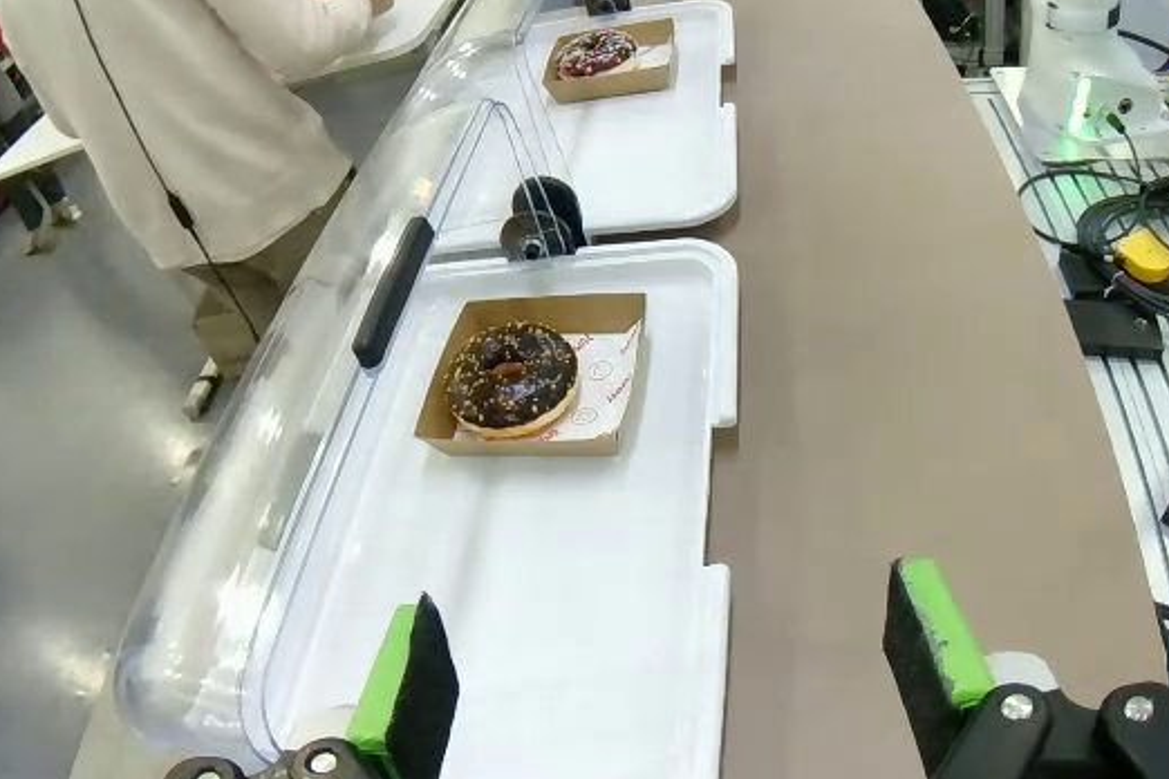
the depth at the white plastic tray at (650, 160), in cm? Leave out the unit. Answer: 73.5
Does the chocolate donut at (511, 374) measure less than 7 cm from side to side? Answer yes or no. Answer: no
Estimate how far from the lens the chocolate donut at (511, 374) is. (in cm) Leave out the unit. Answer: 55.0
